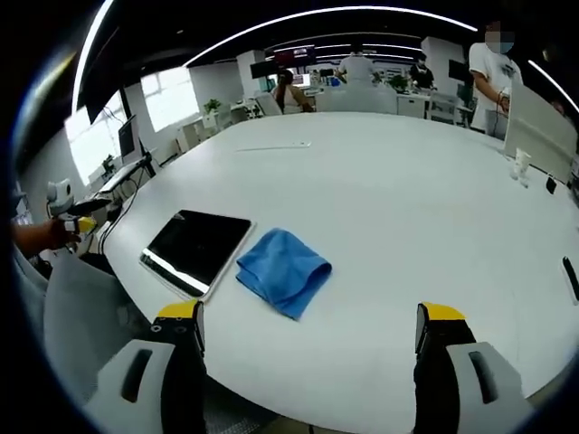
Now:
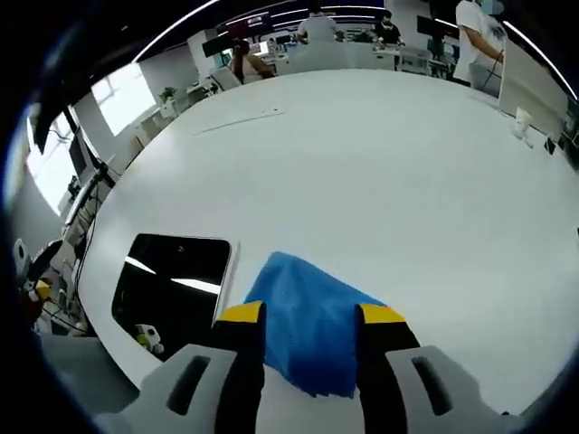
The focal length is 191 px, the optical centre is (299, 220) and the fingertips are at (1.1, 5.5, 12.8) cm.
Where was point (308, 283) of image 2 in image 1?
[290, 245]
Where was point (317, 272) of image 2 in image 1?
[297, 241]
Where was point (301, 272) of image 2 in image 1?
[288, 238]
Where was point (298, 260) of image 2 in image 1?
[288, 233]
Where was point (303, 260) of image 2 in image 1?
[291, 234]
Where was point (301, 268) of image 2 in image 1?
[288, 237]
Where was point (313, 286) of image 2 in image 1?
[292, 248]
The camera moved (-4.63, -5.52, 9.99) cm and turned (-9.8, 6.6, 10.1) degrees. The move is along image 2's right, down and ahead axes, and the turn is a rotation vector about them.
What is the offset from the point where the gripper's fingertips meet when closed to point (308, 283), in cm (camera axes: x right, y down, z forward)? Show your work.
Same point in image 1: (290, 245)
Lens distortion: small
Without the rotation = (290, 245) rotated by (9.8, -6.6, -10.1) degrees = (270, 216)
Disparity in y = 216 − 283 = -67 px
Pixels from centre = 216 − 220 = -4 px
Depth = (focal length × move down − pixels from centre × move ahead) ÷ disparity = (191 × (-5.52) − (-4) × 9.99) ÷ (-67) = (-1054.32 − (-39.96)) ÷ (-67) = -1014.36 ÷ (-67) = 15.1 cm
Right of the camera ≈ 0.8 cm
Down from the camera ≈ 5.2 cm
From the fingertips = (right, down, depth) − fingertips = (0.8, 5.2, 15.1) − (1.1, 5.5, 12.8) = (-0.3, -0.3, 2.3) cm
Between the fingers? no
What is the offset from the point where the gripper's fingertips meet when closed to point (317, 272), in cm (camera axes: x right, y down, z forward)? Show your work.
Same point in image 1: (297, 241)
Lens distortion: small
Without the rotation = (297, 241) rotated by (9.8, -6.6, -10.1) degrees = (276, 210)
Disparity in y = 210 − 272 = -62 px
Pixels from centre = 210 − 220 = -10 px
Depth = (focal length × move down − pixels from centre × move ahead) ÷ disparity = (191 × (-5.52) − (-10) × 9.99) ÷ (-62) = (-1054.32 − (-99.9)) ÷ (-62) = -954.42 ÷ (-62) = 15.4 cm
Right of the camera ≈ 1.5 cm
Down from the camera ≈ 4.4 cm
From the fingertips = (right, down, depth) − fingertips = (1.5, 4.4, 15.4) − (1.1, 5.5, 12.8) = (0.4, -1.1, 2.6) cm
Between the fingers? no
